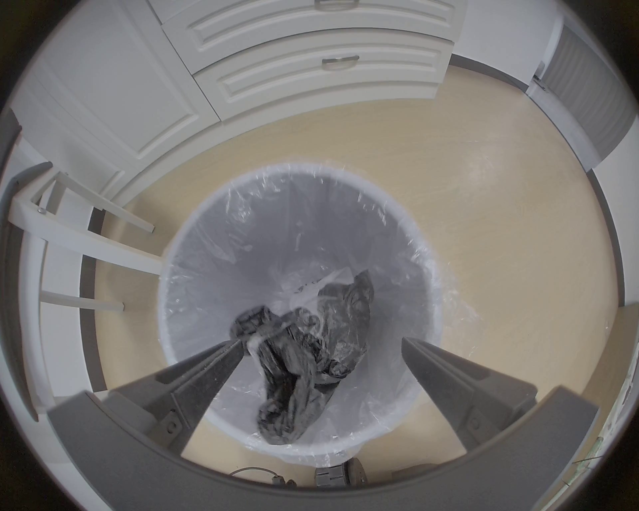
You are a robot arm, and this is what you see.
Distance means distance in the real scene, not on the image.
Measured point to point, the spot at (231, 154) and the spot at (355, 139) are 40 centimetres apart.
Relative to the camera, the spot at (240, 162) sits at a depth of 46 centimetres.
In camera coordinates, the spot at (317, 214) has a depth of 16 centimetres.
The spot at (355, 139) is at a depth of 43 centimetres.
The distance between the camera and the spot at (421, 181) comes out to 38 centimetres.
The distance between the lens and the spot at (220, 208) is 14 centimetres.
